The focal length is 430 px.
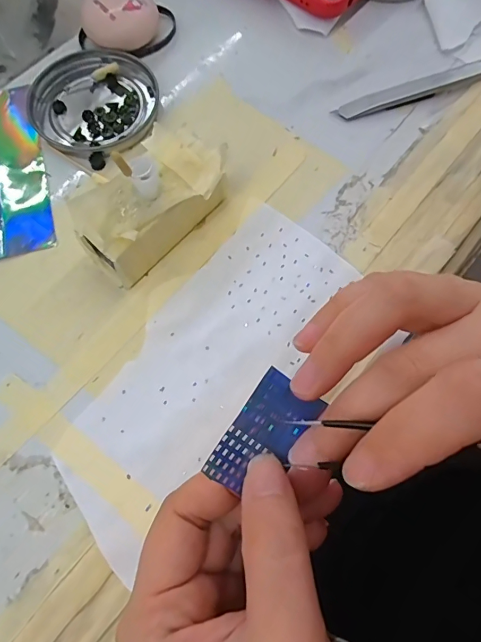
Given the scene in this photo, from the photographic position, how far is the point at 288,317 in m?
0.224

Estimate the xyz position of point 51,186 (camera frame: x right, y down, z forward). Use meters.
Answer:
(-0.111, -0.079, 0.252)

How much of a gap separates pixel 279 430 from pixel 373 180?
17.0cm

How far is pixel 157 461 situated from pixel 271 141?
0.195 m

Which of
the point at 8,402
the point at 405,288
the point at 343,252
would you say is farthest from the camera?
the point at 343,252

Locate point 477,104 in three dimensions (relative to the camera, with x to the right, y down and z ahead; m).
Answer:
(0.145, -0.132, 0.261)

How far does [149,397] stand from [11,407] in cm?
6.8

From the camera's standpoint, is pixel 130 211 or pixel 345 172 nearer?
pixel 130 211

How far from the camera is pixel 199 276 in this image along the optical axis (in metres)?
0.233

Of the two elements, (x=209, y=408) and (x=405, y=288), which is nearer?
(x=405, y=288)

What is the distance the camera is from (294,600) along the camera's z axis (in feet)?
0.395

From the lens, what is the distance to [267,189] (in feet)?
0.821

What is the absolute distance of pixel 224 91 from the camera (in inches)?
10.90

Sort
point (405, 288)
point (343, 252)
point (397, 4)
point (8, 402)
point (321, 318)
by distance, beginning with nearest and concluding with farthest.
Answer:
point (405, 288) < point (321, 318) < point (8, 402) < point (343, 252) < point (397, 4)

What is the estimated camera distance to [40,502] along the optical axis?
198mm

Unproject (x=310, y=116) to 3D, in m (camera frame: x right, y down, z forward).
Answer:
(0.044, -0.129, 0.269)

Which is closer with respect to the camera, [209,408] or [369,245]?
[209,408]

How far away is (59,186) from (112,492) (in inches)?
6.86

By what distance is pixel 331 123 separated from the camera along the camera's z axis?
266 millimetres

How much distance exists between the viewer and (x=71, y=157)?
25.9 centimetres

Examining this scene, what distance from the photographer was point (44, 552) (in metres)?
0.191

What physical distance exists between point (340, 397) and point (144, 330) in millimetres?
119

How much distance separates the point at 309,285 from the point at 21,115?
8.28 inches
